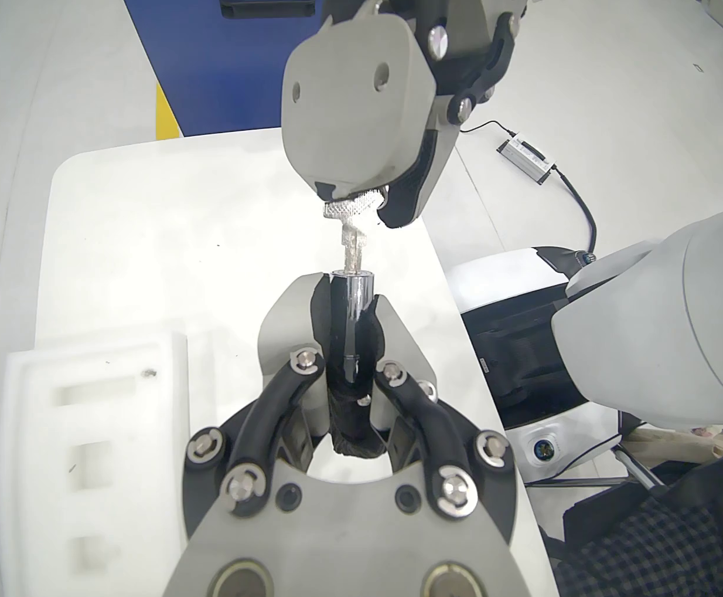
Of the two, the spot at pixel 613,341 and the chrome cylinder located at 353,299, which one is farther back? the spot at pixel 613,341
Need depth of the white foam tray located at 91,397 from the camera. 29.7 centimeters
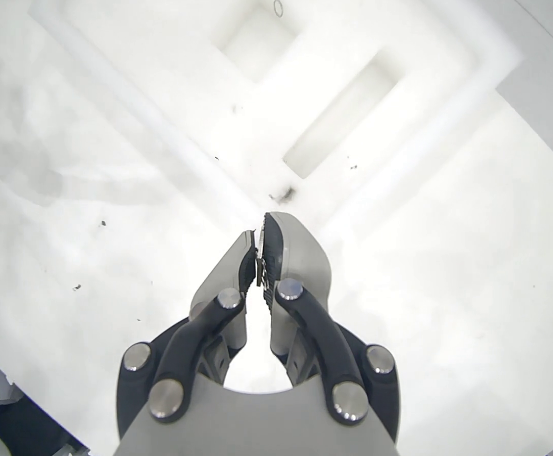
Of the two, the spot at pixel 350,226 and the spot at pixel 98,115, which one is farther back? the spot at pixel 98,115
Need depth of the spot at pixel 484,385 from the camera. 22.5 centimeters
